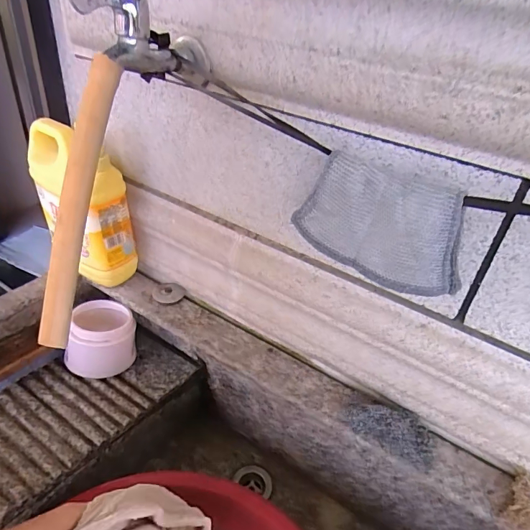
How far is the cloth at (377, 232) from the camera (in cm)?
33.3
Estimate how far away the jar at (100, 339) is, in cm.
61.8
